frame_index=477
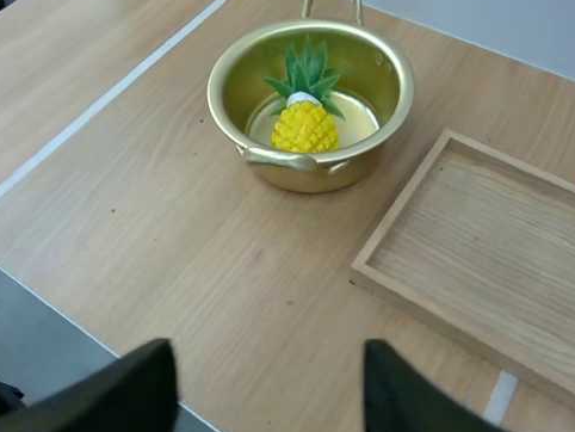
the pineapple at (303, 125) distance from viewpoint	0.364 metres
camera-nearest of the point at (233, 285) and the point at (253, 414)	The point at (253, 414)
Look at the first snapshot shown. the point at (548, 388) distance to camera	0.287 metres
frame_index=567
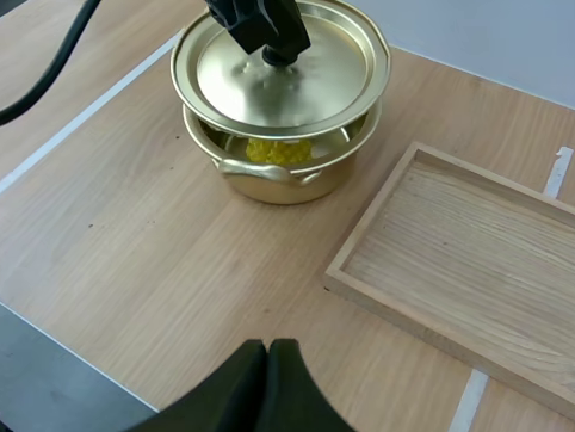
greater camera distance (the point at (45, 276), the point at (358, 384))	The point at (45, 276)
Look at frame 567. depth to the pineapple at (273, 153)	0.358 metres
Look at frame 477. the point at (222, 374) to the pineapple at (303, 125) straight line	0.195 metres
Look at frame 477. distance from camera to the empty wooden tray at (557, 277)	0.329 metres
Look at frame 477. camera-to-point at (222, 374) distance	0.325 metres
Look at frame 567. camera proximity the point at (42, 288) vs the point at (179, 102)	The point at (42, 288)
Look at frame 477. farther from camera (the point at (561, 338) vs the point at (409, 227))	The point at (409, 227)
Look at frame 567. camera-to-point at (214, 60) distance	0.362 metres
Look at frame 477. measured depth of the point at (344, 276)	0.357 metres
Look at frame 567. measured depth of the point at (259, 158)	0.364 metres
